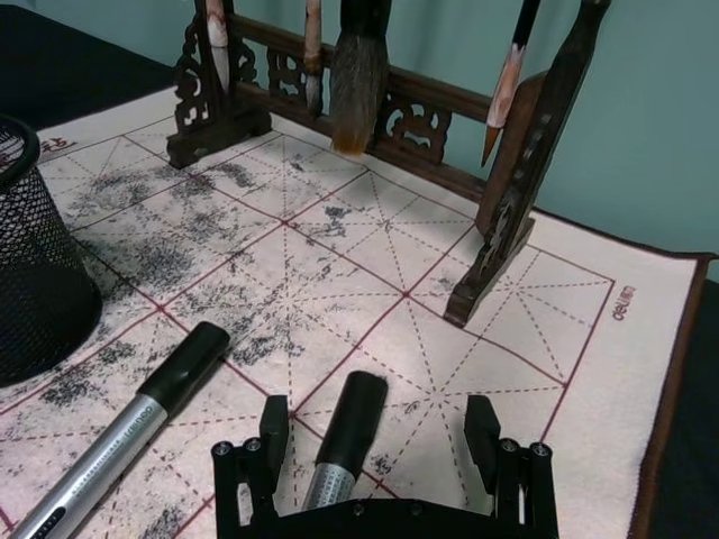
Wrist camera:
**Question:** Based on this photo, what's the distance between the spot at pixel [120, 446] and the spot at pixel [660, 440]?
(A) 6.4 cm (B) 23.3 cm (C) 9.9 cm (D) 15.2 cm
**Answer:** (B)

**Question:** Find the real distance, not the image one, between the spot at pixel [361, 331] and the spot at pixel [191, 285].
(A) 19.8 cm (B) 72.9 cm (C) 10.3 cm (D) 38.0 cm
**Answer:** (C)

**Question:** Depth reading at the spot at pixel [120, 446]?
(A) 17.6 cm (B) 10.7 cm
**Answer:** (A)

**Question:** Work out which of the spot at pixel [191, 285] and the spot at pixel [660, 440] is closer to the camera.
(A) the spot at pixel [191, 285] (B) the spot at pixel [660, 440]
**Answer:** (B)

